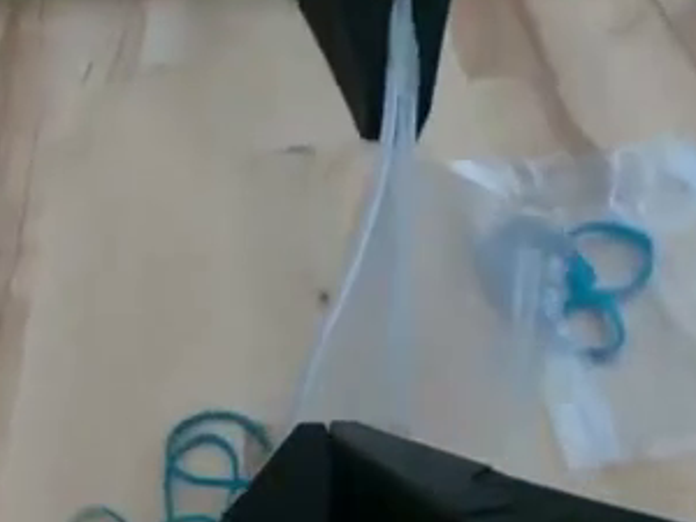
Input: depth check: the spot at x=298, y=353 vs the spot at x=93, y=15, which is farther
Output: The spot at x=93, y=15
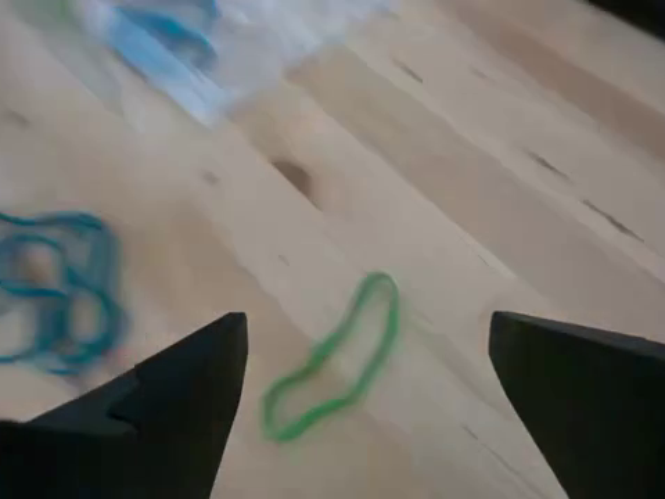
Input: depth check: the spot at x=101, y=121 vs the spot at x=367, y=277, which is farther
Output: The spot at x=101, y=121
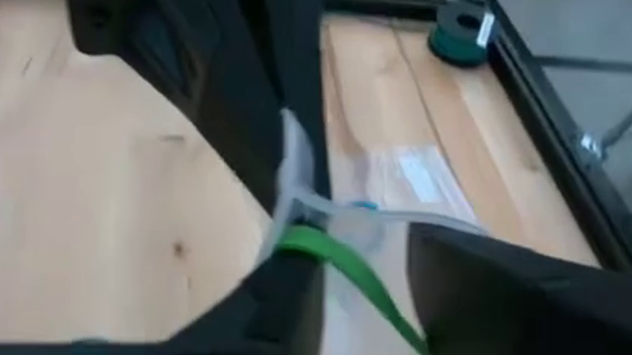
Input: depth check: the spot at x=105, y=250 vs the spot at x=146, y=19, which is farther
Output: The spot at x=105, y=250
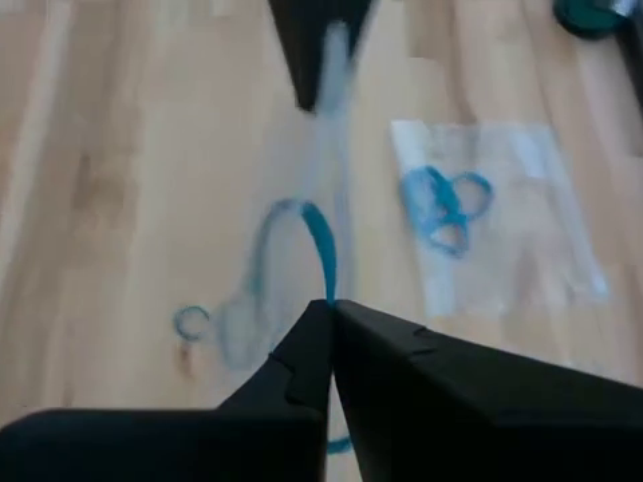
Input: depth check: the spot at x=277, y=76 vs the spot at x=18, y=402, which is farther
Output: The spot at x=277, y=76
